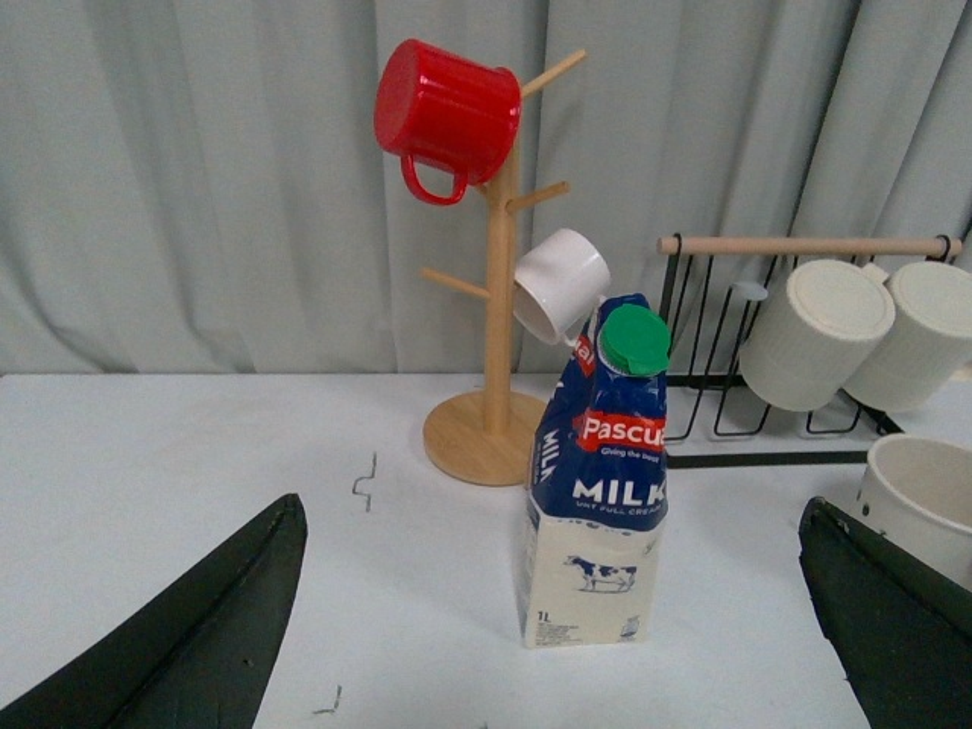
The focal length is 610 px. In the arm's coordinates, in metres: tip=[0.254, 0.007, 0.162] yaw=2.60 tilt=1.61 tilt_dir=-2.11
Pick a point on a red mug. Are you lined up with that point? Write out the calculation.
Red mug: pixel (447, 110)
Going straight down, the gripper lands: below the picture
Gap right in the picture ≈ -0.033 m
Gap up in the picture ≈ 0.298 m
Picture right, in the arm's axes = (cos(yaw), sin(yaw)) = (cos(2.60), sin(2.60)) = (-0.857, 0.516)
Picture up, in the arm's axes = (-sin(yaw), cos(yaw)) = (-0.516, -0.857)
Move = gap right * picture right + gap up * picture up = -0.033 * (-0.857, 0.516) + 0.298 * (-0.516, -0.857) = (-0.125, -0.272) m
New position = tip + move = (0.254, 0.007) + (-0.125, -0.272) = (0.129, -0.265) m
Length of the move = sqrt((-0.125)^2 + (-0.272)^2) = 0.299 m
Lined up (within 0.02 m)? 0.299 >= 0.02, so no
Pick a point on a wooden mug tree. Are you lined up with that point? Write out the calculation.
Wooden mug tree: pixel (477, 433)
Going straight down, the gripper lands: below the picture
Gap right in the picture ≈ -0.008 m
Gap up in the picture ≈ 0.361 m
Picture right, in the arm's axes = (cos(yaw), sin(yaw)) = (cos(2.60), sin(2.60)) = (-0.857, 0.516)
Picture up, in the arm's axes = (-sin(yaw), cos(yaw)) = (-0.516, -0.857)
Move = gap right * picture right + gap up * picture up = -0.008 * (-0.857, 0.516) + 0.361 * (-0.516, -0.857) = (-0.179, -0.314) m
New position = tip + move = (0.254, 0.007) + (-0.179, -0.314) = (0.075, -0.307) m
Length of the move = sqrt((-0.179)^2 + (-0.314)^2) = 0.361 m
Lined up (within 0.02 m)? 0.361 >= 0.02, so no
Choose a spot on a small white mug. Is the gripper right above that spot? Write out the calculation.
Small white mug: pixel (916, 486)
Going straight down, the gripper lands: below the picture
Gap right in the picture ≈ 0.296 m
Gap up in the picture ≈ 0.253 m
Picture right, in the arm's axes = (cos(yaw), sin(yaw)) = (cos(2.60), sin(2.60)) = (-0.857, 0.516)
Picture up, in the arm's axes = (-sin(yaw), cos(yaw)) = (-0.516, -0.857)
Move = gap right * picture right + gap up * picture up = 0.296 * (-0.857, 0.516) + 0.253 * (-0.516, -0.857) = (-0.384, -0.064) m
New position = tip + move = (0.254, 0.007) + (-0.384, -0.064) = (-0.130, -0.057) m
Length of the move = sqrt((-0.384)^2 + (-0.064)^2) = 0.389 m
Lined up (within 0.02 m)? 0.389 >= 0.02, so no
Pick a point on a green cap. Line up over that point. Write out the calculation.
Green cap: pixel (635, 340)
Going straight down, the gripper lands: below the picture
Gap right in the picture ≈ 0.057 m
Gap up in the picture ≈ 0.159 m
Picture right, in the arm's axes = (cos(yaw), sin(yaw)) = (cos(2.60), sin(2.60)) = (-0.857, 0.516)
Picture up, in the arm's axes = (-sin(yaw), cos(yaw)) = (-0.516, -0.857)
Move = gap right * picture right + gap up * picture up = 0.057 * (-0.857, 0.516) + 0.159 * (-0.516, -0.857) = (-0.131, -0.107) m
New position = tip + move = (0.254, 0.007) + (-0.131, -0.107) = (0.123, -0.100) m
Length of the move = sqrt((-0.131)^2 + (-0.107)^2) = 0.169 m
Lined up before moving (within 0.02 m)? 0.169 >= 0.02, so no
